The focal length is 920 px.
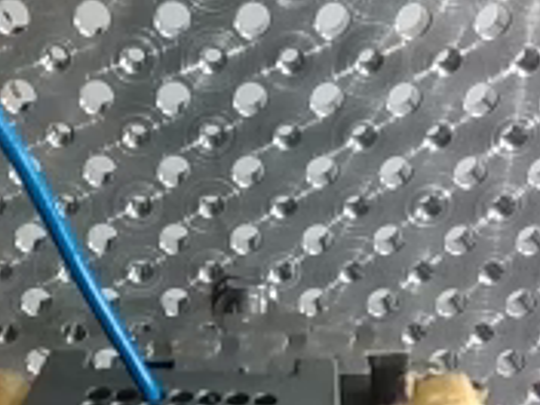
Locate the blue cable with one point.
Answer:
(13,148)

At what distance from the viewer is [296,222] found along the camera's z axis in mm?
259

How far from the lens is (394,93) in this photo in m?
0.247

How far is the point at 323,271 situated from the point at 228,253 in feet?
0.092

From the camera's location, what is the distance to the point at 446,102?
0.819 ft

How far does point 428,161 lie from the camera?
25.5 cm

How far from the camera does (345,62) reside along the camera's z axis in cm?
24.3

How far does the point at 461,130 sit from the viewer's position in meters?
0.253

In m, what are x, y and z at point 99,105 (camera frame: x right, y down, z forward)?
(-0.045, -0.025, 0.242)

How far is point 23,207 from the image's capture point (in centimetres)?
25.1

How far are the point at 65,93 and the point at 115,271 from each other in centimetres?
5.3

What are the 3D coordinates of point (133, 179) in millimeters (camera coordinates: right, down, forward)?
(-37, -6, 250)

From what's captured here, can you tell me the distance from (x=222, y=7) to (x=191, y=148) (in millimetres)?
38

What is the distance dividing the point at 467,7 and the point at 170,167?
8.6 centimetres

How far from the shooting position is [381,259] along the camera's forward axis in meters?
0.266
